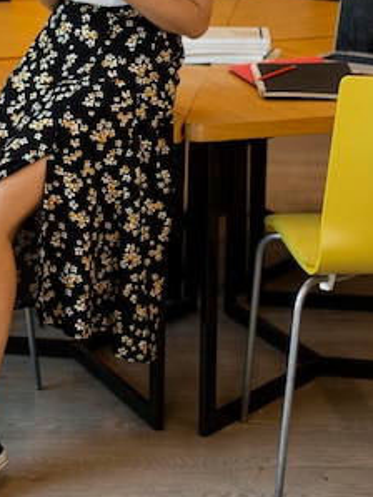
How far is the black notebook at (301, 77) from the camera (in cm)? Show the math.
Edge pixels: (252, 72), (350, 74)
Real size ≈ 21.5 cm
Size in pixels = sqrt((350 - 252)^2 + (74 - 72)^2) = 98 px
Focal length ≈ 1460 px
Depth = focal length * real size / size in pixels = 1460 * 21.5 / 98 = 320.3 cm
